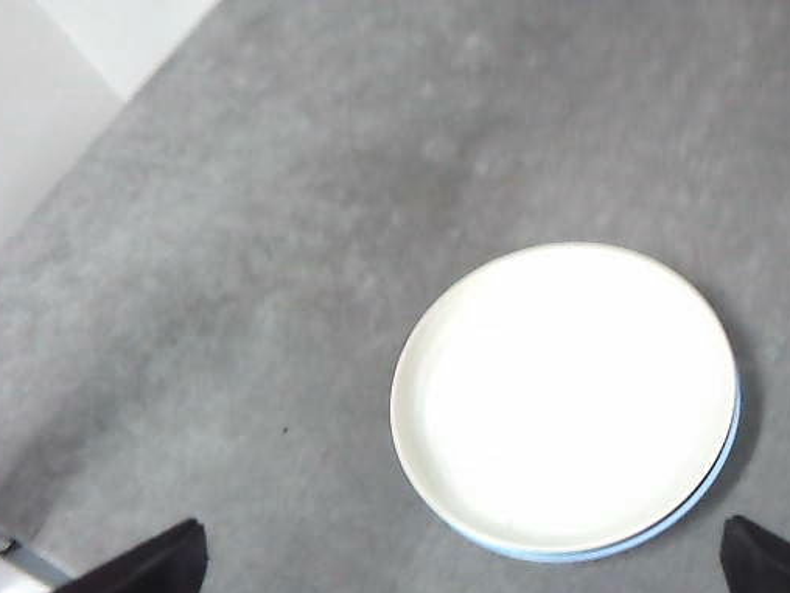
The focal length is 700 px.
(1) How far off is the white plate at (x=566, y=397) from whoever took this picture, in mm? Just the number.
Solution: 438
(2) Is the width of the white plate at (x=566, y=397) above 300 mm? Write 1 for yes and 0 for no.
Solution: 0
